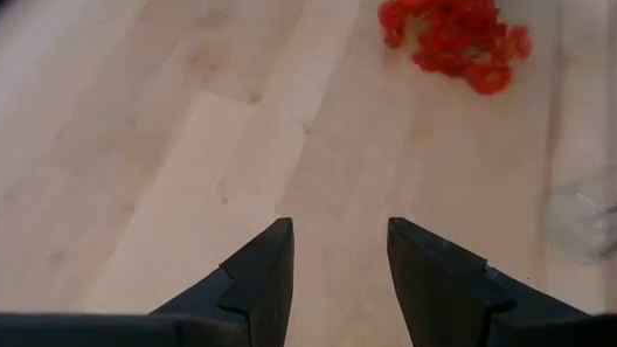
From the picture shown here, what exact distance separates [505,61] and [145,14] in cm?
33.4

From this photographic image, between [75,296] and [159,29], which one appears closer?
[75,296]

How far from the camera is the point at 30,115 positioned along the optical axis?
11.81 inches

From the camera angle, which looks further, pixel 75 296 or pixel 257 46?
pixel 257 46

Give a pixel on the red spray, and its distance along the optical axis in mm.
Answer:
(455,26), 345 mm

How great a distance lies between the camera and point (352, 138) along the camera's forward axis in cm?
30.6

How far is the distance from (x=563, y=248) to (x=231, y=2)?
0.35 meters

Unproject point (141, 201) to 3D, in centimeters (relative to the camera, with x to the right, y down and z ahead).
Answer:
(-12.2, 2.1, 27.5)

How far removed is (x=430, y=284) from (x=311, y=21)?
324 mm

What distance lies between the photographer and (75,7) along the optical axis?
1.144 feet

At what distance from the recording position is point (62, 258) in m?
0.26

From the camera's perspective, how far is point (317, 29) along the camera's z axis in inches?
13.88

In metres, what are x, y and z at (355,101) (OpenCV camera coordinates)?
(0.040, -0.061, 0.321)

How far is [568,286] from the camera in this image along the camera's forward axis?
26.5cm

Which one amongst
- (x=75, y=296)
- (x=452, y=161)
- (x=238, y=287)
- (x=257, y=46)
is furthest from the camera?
(x=257, y=46)

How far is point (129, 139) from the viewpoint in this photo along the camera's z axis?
0.969ft

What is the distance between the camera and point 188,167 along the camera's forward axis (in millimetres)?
288

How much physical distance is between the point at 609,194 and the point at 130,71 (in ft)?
1.33
